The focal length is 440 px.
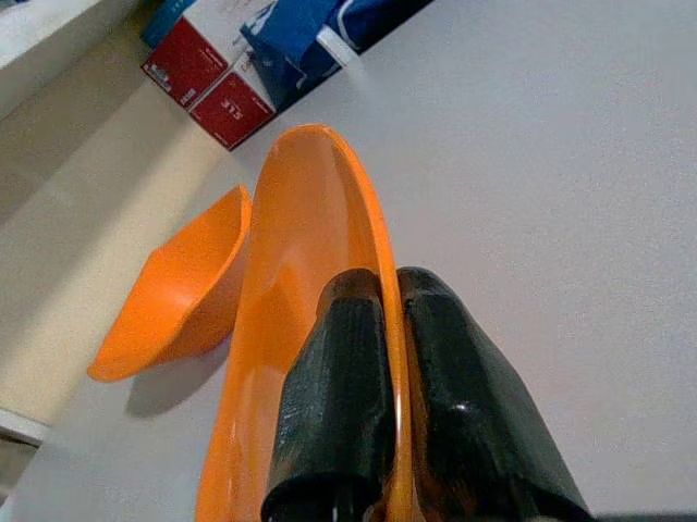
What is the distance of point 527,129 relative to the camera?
250 millimetres

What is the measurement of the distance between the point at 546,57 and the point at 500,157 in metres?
0.09

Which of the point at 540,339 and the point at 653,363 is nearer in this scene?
the point at 653,363

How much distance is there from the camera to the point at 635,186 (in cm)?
17.6

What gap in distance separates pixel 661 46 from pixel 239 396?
281 millimetres

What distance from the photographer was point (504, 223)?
8.40 inches

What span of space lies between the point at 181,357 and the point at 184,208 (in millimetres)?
488

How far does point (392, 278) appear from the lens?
80 mm

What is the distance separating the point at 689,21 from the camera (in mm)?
217

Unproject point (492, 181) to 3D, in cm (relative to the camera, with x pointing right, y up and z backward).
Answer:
(7.9, 4.1, -24.1)

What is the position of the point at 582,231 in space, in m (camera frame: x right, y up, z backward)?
(0.096, 0.010, -0.180)

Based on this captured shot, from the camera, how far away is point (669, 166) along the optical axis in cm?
17.1

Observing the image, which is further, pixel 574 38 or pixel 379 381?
pixel 574 38

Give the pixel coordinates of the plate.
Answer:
(317, 272)

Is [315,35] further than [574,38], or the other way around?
[315,35]

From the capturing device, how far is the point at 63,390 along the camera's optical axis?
56.2cm

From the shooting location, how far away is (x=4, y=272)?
55.7 centimetres
